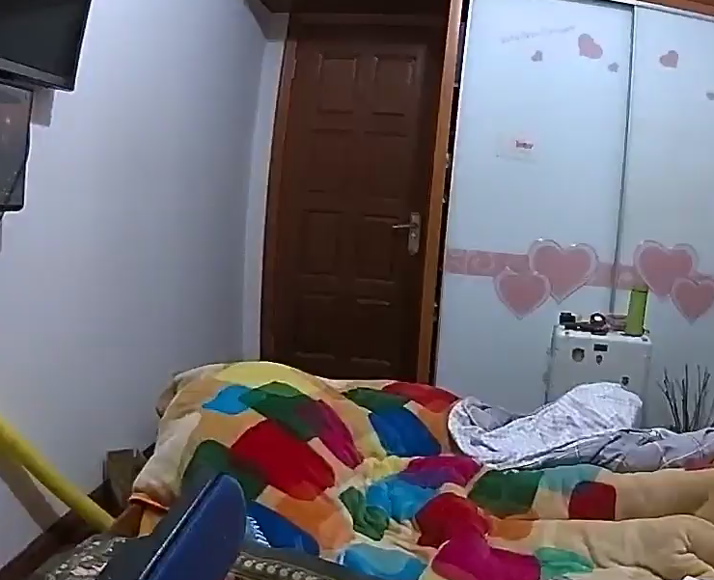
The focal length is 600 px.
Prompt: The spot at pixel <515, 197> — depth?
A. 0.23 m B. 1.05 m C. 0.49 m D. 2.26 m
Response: D

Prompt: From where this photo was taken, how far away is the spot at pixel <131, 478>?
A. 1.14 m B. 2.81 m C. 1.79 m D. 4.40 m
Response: C

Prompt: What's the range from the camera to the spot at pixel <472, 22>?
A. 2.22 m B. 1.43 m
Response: A

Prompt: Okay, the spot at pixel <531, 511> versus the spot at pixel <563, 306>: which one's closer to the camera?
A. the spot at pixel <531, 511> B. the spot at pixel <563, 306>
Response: A

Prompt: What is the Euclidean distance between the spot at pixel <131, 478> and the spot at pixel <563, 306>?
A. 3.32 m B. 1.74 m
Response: B

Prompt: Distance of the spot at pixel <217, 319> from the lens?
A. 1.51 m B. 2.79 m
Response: B

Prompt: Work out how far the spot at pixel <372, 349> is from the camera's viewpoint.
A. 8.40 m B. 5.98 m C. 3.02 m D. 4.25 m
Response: C

